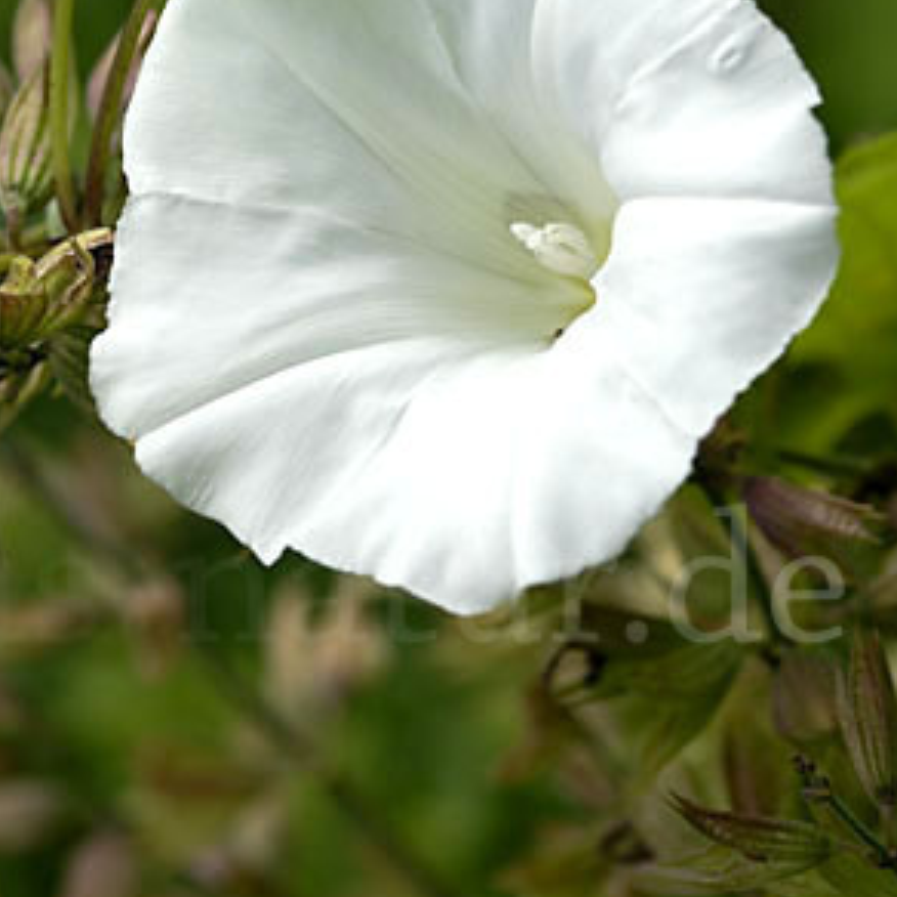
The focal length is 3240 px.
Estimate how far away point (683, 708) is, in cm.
23.0
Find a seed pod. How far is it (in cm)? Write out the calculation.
Position in the image: (870, 717)
Edge pixels: (858, 625), (886, 809)
Span in pixels = sqrt((886 - 858)^2 + (809 - 625)^2) = 186 px
True span: about 1.2 cm
Distance from the camera = focal length * true span / span in pixels = 3240 * 1.2 / 186 = 20.9 cm
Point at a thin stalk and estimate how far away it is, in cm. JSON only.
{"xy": [118, 84], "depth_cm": 21.8}
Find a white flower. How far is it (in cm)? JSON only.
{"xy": [462, 204], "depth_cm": 22.3}
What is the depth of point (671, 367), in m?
0.192
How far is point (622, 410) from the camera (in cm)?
19.4
